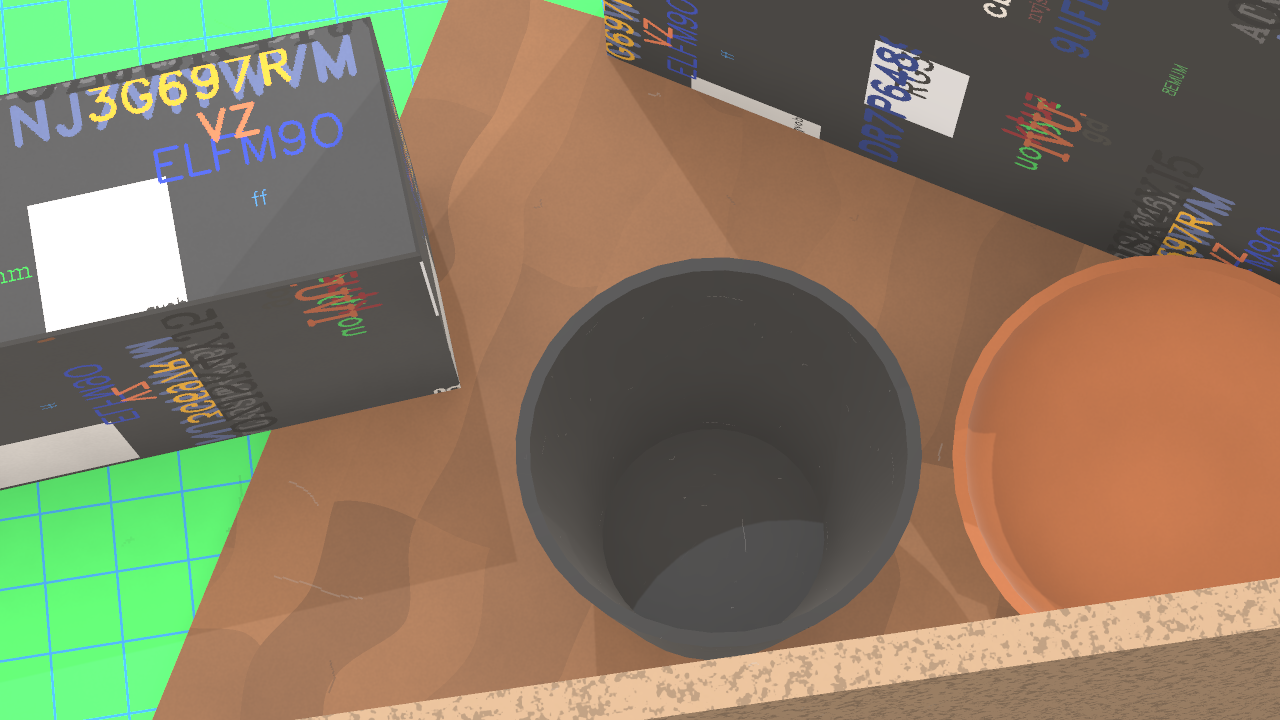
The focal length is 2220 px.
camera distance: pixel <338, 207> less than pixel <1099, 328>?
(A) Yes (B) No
(A) Yes
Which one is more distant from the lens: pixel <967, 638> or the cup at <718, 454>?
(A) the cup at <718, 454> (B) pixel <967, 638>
(A) the cup at <718, 454>
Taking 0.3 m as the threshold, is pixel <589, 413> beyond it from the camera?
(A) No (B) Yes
(B) Yes
